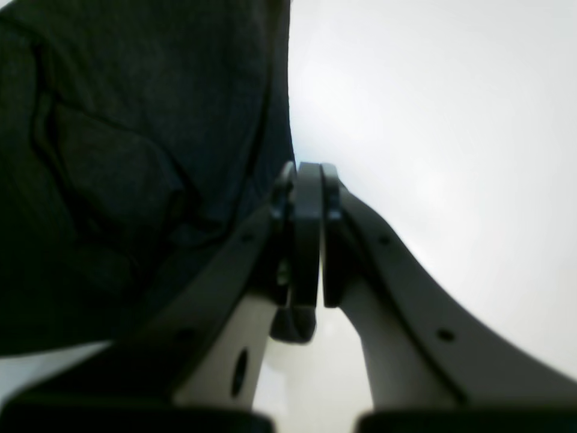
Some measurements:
How far is the t-shirt at pixel (79, 169) from where the picture was taken, in cm?
Answer:
19.0 cm
Report the depth value at the spot at pixel (160, 128). Measure in cm.
Answer:
18.9 cm
How far away from the viewer does the spot at pixel (514, 271) sit, in cm?
Answer:
19.3 cm
How far is the spot at pixel (104, 321) from me, looking through this camera, in cm?
Answer:
20.0 cm
